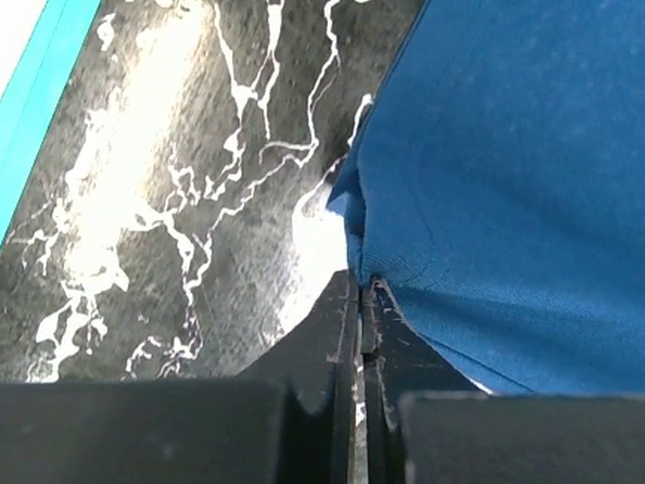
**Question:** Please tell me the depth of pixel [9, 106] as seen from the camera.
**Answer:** Roughly 23.7 cm.

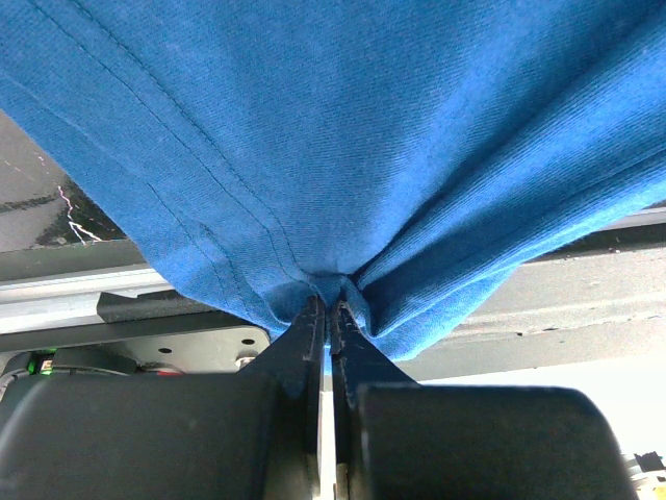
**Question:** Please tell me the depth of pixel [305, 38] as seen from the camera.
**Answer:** Roughly 8.9 cm.

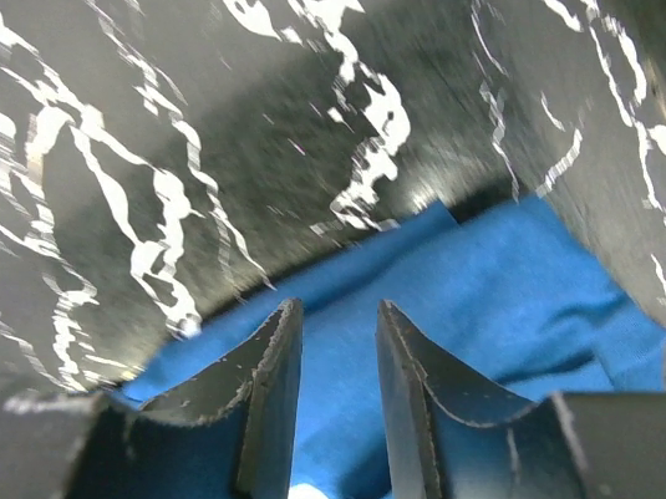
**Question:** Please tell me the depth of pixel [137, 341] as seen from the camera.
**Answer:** Roughly 25.0 cm.

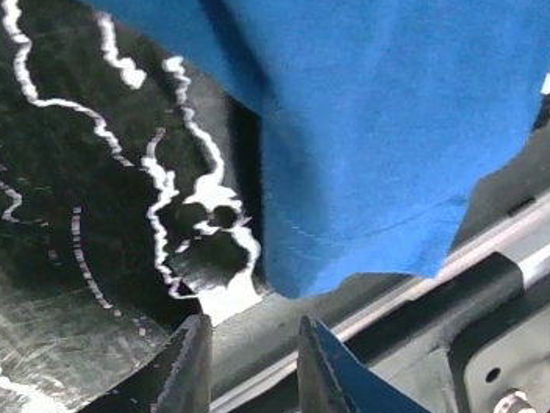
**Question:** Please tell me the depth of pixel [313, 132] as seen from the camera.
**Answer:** Roughly 11.3 cm.

